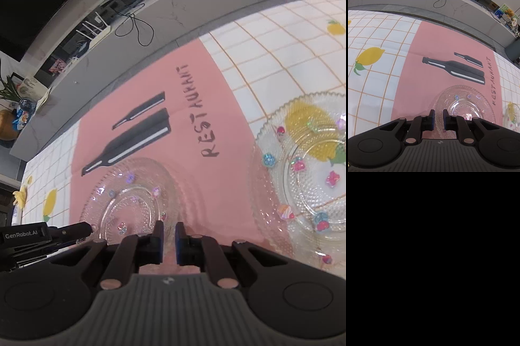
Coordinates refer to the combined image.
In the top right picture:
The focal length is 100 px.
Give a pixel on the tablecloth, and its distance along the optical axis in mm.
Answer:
[373, 81], 165 mm

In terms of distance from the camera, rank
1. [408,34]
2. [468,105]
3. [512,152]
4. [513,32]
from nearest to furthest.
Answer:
1. [512,152]
2. [468,105]
3. [408,34]
4. [513,32]

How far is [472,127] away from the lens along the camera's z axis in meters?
0.086

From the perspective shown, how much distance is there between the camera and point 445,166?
3.7 cm

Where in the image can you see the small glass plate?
(466,104)

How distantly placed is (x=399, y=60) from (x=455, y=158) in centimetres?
19.7

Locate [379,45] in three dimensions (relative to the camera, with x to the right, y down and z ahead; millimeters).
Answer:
(-129, -94, 192)

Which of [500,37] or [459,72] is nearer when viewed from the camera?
[459,72]

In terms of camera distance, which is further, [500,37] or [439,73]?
[500,37]

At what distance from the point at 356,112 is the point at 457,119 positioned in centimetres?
17.3

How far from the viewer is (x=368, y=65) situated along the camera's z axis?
171 millimetres

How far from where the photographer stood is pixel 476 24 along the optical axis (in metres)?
1.014

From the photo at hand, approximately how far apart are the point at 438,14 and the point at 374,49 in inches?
43.88

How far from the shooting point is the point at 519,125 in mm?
246

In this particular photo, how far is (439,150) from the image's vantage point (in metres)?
0.050

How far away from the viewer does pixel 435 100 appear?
0.618 ft

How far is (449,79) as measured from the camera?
214 mm

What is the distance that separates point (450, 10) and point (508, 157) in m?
1.294

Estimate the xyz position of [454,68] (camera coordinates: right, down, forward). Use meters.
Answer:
(0.050, -0.042, 0.229)
